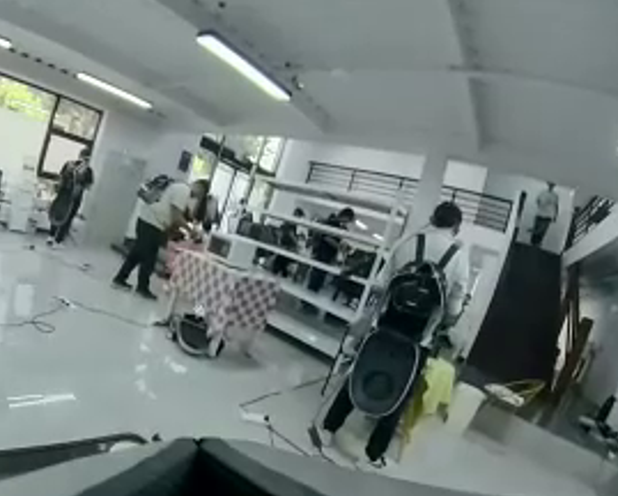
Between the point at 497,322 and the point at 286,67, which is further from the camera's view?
the point at 497,322

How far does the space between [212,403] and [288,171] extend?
14.191 feet

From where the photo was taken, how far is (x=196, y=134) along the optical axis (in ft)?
17.498

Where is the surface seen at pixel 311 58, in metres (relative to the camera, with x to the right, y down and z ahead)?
(0.100, -1.873, 3.335)

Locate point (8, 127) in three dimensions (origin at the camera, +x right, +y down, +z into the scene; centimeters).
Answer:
(-451.4, -206.4, 394.6)

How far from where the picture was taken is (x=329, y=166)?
6.019m

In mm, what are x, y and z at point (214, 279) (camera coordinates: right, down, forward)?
(-787, 263, 2865)

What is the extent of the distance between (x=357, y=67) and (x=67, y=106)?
449.9 centimetres

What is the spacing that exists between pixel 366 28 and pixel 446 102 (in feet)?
3.950

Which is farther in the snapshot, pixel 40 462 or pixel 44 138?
pixel 44 138

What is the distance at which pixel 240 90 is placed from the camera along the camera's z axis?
448.2cm

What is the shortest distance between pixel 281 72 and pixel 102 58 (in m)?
2.359

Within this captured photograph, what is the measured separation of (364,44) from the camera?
2898mm

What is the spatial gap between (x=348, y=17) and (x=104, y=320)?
3.230 meters

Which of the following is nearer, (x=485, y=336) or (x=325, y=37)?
(x=325, y=37)

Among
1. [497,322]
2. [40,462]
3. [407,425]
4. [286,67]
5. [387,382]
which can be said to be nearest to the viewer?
[40,462]

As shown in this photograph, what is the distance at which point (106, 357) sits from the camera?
6.719ft

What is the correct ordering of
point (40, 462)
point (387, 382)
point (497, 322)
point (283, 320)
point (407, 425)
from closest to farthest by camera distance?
point (40, 462) → point (387, 382) → point (407, 425) → point (283, 320) → point (497, 322)

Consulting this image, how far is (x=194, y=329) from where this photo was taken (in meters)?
2.923

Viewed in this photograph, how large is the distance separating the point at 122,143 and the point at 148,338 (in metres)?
4.099

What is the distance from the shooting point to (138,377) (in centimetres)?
199.5

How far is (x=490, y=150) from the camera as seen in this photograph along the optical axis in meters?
3.940

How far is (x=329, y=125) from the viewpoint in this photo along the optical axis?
15.546ft
